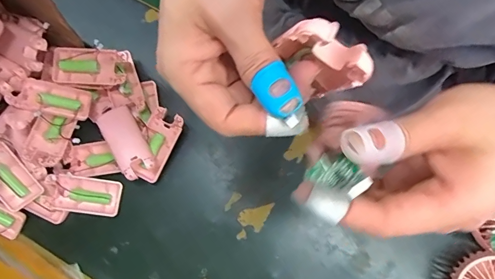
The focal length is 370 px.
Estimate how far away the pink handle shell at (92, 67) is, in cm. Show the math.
Endpoints: (50, 69), (124, 72)
True size ≈ 9.7 cm
Size in pixels = √((124 − 50)² + (72 − 69)²) = 74 px
Distance from the camera = focal length × true size / size in pixels = 370 × 9.7 / 74 = 48.5 cm
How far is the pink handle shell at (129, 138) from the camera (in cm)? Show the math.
Endpoints: (103, 113), (137, 178)
True size ≈ 9.5 cm
Size in pixels = √((137 − 103)² + (178 − 113)²) = 73 px
Distance from the camera = focal length × true size / size in pixels = 370 × 9.5 / 73 = 48.2 cm
